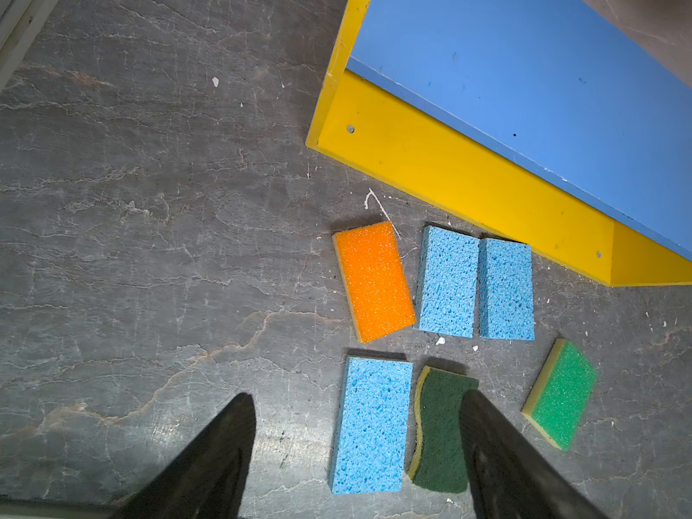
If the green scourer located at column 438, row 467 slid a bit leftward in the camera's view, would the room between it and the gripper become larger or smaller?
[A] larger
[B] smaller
[B] smaller
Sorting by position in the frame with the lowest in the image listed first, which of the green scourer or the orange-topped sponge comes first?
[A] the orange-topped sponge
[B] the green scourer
[B] the green scourer
